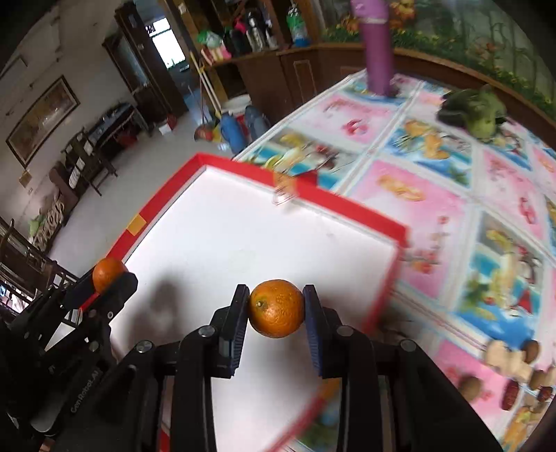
Along the camera's viewing axis, the red-rimmed tray at pixel x=333, y=199 is 17.5 cm out.
Along the camera's viewing axis, the spot at pixel x=336, y=101 is 31.5 cm out.
Along the camera's viewing axis, the spot at pixel x=140, y=218 is 22.1 cm out.
Along the camera's viewing axis, the counter at pixel x=434, y=208 is 16.8 cm out.
Along the camera's viewing axis, the spot at pixel x=166, y=277 is 19.1 cm out.
Along the camera's viewing axis, the spot at pixel x=136, y=112 is 237.8 cm out.
